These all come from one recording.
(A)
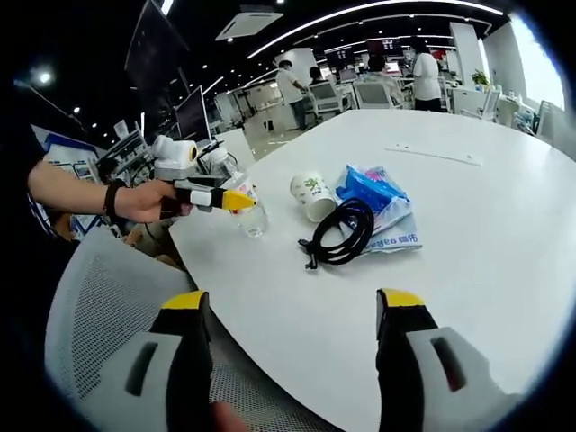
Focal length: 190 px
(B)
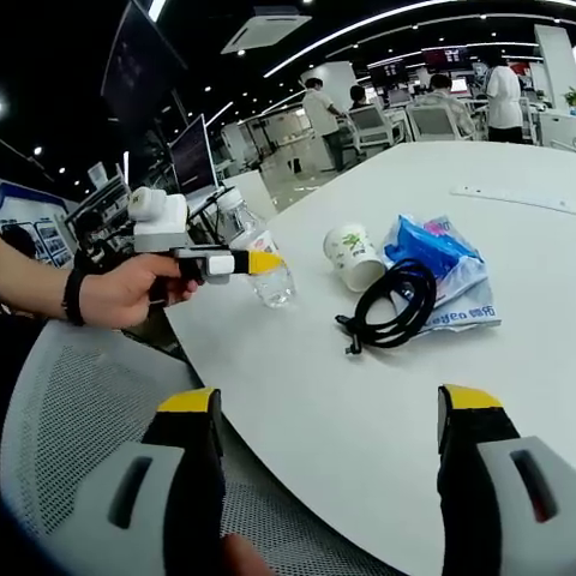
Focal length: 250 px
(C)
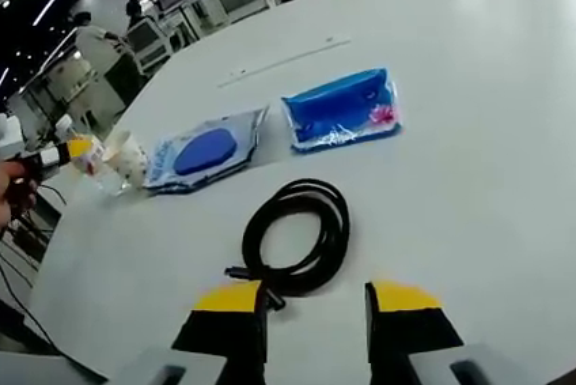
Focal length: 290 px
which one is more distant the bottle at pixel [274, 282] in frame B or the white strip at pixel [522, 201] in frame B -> The white strip.
